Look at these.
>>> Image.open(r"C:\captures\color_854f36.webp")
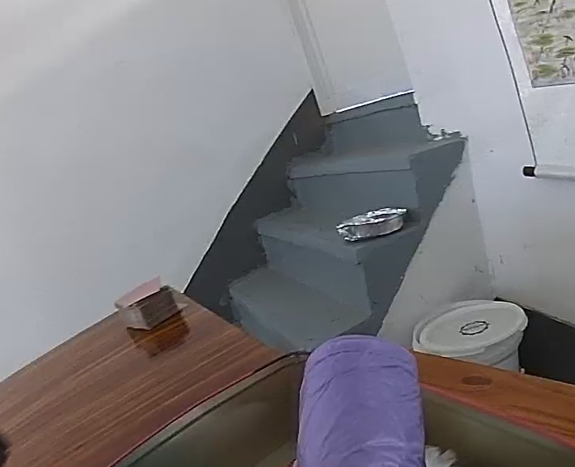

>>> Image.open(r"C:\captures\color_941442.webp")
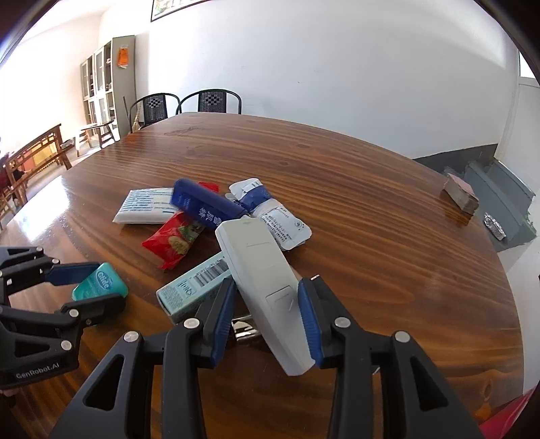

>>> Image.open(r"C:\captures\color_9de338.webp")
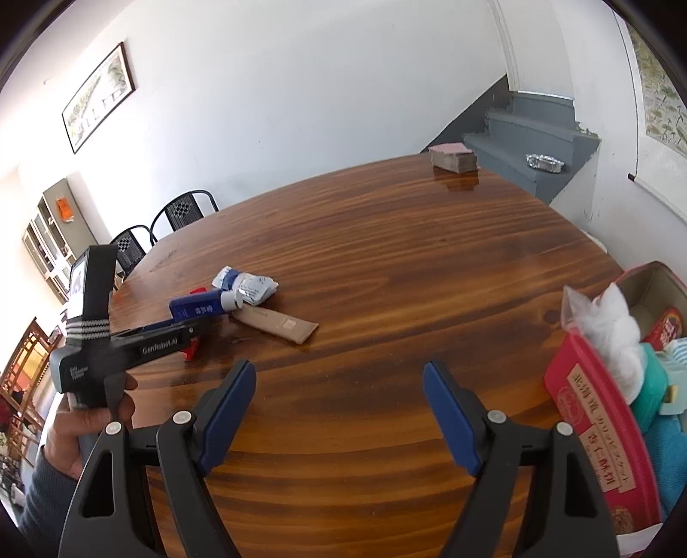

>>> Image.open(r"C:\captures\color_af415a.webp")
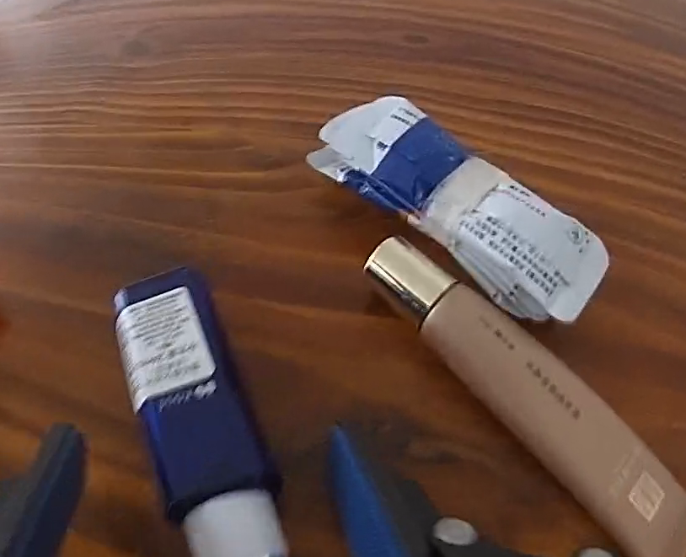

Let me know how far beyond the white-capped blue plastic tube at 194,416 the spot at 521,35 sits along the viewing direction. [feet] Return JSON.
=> {"answer_ft": 0.6}
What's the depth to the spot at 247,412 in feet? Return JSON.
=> {"answer_ft": 0.4}
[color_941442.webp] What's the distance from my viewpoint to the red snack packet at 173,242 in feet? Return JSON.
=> {"answer_ft": 0.5}
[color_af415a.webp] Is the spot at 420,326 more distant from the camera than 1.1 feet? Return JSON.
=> {"answer": false}
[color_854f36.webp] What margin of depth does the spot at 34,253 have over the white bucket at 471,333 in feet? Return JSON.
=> {"answer_ft": 2.1}
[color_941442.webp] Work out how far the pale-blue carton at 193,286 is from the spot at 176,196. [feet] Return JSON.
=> {"answer_ft": 0.3}
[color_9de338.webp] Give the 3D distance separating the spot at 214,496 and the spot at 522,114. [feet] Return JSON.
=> {"answer_ft": 7.0}
